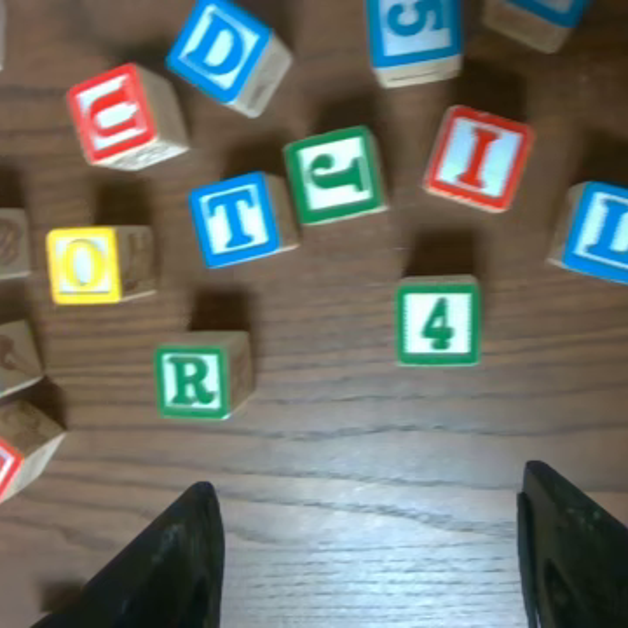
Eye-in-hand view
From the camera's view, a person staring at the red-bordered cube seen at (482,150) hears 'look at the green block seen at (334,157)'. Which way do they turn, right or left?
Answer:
left
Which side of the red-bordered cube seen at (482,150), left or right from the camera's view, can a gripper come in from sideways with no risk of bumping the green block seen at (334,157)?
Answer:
right
